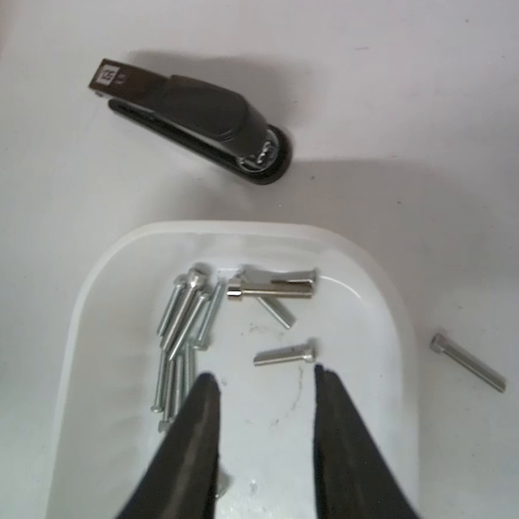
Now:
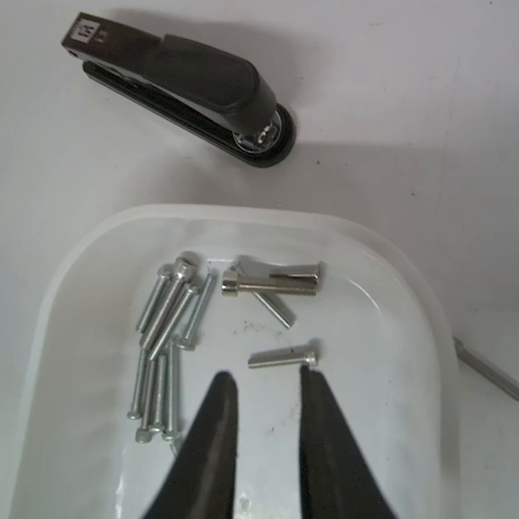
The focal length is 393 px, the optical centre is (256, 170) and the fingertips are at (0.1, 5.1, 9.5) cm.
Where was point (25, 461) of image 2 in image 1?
[60, 445]
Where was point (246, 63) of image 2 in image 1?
[237, 96]
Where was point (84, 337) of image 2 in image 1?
[110, 341]
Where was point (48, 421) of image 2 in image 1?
[79, 412]
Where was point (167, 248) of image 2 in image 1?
[181, 260]
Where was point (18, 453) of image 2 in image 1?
[54, 437]
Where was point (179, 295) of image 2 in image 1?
[193, 301]
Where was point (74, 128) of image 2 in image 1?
[102, 158]
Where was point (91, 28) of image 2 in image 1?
[112, 72]
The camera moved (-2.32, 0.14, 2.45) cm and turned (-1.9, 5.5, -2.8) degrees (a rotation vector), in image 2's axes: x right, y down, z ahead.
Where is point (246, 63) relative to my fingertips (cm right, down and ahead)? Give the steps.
In image 1: (237, 96)
Lens distortion: small
Corrected for the turn = (237, 96) rotated by (1.9, -5.5, 2.8) degrees = (203, 80)
Disparity in x = 203 - 246 = -43 px
Pixels from centre = 203 - 256 = -53 px
Depth = (focal length × move right - pixels from centre × move ahead) / disparity = (393 × (-2.32) - (-53) × 2.45) / (-43) = (-911.76 - (-129.85)) / (-43) = -781.91 / (-43) = 18.2 cm
Right of the camera ≈ -0.5 cm
Down from the camera ≈ -4.6 cm
From the fingertips = (right, down, depth) - fingertips = (-0.5, -4.6, 18.2) - (0.1, 5.1, 9.5) = (-0.6, -9.7, 8.7) cm
Between the fingers? no
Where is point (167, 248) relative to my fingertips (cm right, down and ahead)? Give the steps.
In image 1: (181, 260)
Lens distortion: small
Corrected for the turn = (181, 260) rotated by (1.9, -5.5, 2.8) degrees = (138, 244)
Disparity in x = 138 - 167 = -29 px
Pixels from centre = 138 - 256 = -118 px
Depth = (focal length × move right - pixels from centre × move ahead) / disparity = (393 × (-2.32) - (-118) × 2.45) / (-29) = (-911.76 - (-289.1)) / (-29) = -622.66 / (-29) = 21.5 cm
Right of the camera ≈ -4.9 cm
Down from the camera ≈ 4.0 cm
From the fingertips = (right, down, depth) - fingertips = (-4.9, 4.0, 21.5) - (0.1, 5.1, 9.5) = (-5.0, -1.1, 12.0) cm
Between the fingers? no
